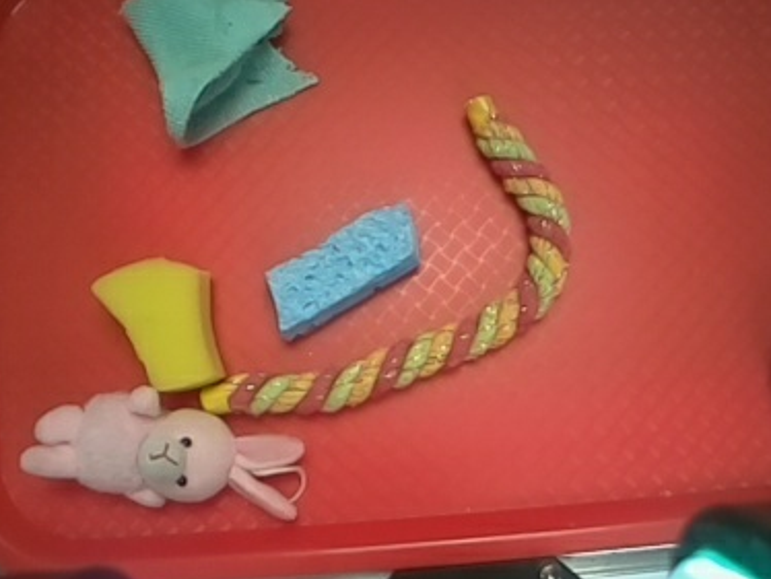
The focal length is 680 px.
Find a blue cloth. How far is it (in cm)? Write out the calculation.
Location: (217, 50)
Endpoints: (153, 68), (286, 18)
Span in the image = √((286 - 153)² + (68 - 18)²) = 142 px
True span ≈ 6.1 cm
Distance = focal length · true span / span in the image = 680 · 6.1 / 142 = 29.2 cm
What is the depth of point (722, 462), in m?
0.280
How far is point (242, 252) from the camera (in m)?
0.286
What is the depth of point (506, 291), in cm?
28.6
